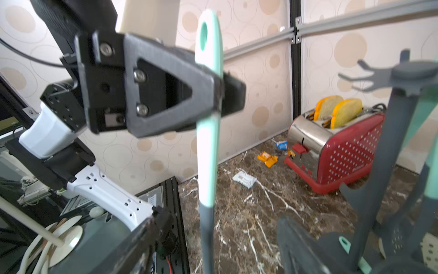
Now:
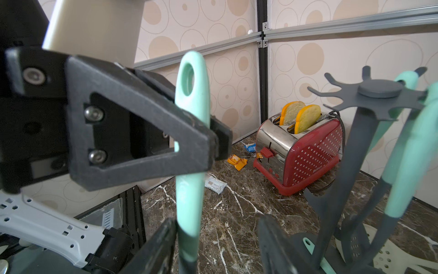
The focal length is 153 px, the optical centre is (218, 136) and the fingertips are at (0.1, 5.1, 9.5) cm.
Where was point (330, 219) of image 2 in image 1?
[367, 211]
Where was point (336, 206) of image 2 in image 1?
[373, 197]
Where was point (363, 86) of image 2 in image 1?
[399, 69]
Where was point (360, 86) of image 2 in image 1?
[395, 69]
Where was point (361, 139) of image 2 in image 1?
[399, 123]
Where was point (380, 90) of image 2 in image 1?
[415, 70]
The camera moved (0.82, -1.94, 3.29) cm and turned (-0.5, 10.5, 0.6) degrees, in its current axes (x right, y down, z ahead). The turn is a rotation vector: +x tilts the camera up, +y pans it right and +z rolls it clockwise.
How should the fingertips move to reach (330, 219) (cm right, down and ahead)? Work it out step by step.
In image 1: (367, 211)
Lens distortion: small
With the camera's turn undone = (367, 211) rotated by (0.5, -10.5, -0.6) degrees = (320, 198)
Parallax in y = 198 - 219 = -21 px
Pixels from centre = 198 - 136 = 62 px
Depth = (focal length * move down - pixels from centre * move ahead) / parallax = (153 * (-1.94) - 62 * 3.29) / (-21) = (-296.82 - 203.98) / (-21) = -500.8 / (-21) = 23.8 cm
Right of the camera ~ 17.4 cm
Down from the camera ~ 12.1 cm
From the fingertips = (right, down, depth) - fingertips = (17.4, 12.1, 23.8) - (0.1, 5.1, 9.5) = (17.3, 7.0, 14.3) cm
Would the fingertips close on that exact spot? no
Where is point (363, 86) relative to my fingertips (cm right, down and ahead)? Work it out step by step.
In image 1: (399, 69)
Lens distortion: small
With the camera's turn undone = (399, 69) rotated by (0.5, -10.5, -0.6) degrees = (343, 77)
Parallax in x = 343 - 363 = -20 px
Pixels from centre = 343 - 218 = 125 px
Depth = (focal length * move right - pixels from centre * move ahead) / parallax = (153 * 0.82 - 125 * 3.29) / (-20) = (125.46 - 411.25) / (-20) = -285.79 / (-20) = 14.3 cm
Right of the camera ~ 13.6 cm
Down from the camera ~ -4.3 cm
From the fingertips = (right, down, depth) - fingertips = (13.6, -4.3, 14.3) - (0.1, 5.1, 9.5) = (13.5, -9.4, 4.8) cm
Would the fingertips close on that exact spot? no
